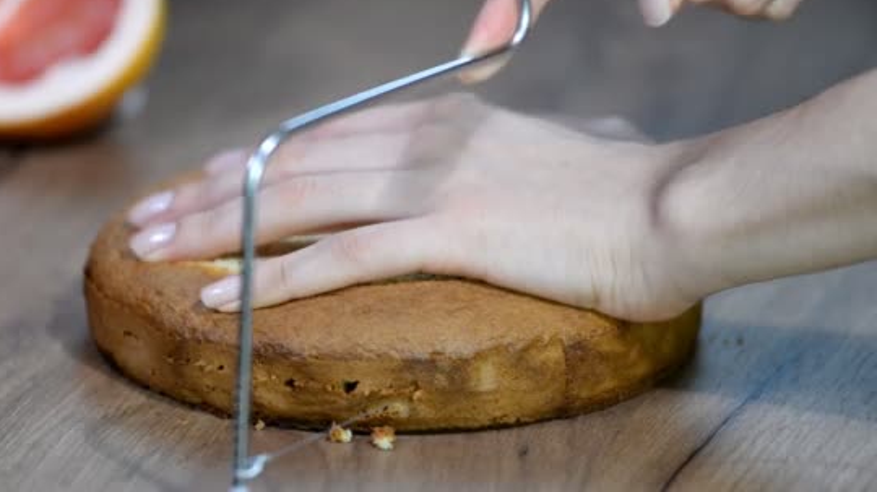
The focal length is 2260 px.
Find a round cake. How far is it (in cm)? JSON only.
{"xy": [372, 346], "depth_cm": 71.4}
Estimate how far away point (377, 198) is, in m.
0.76
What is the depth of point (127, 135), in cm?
104.9
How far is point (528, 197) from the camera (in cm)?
74.8
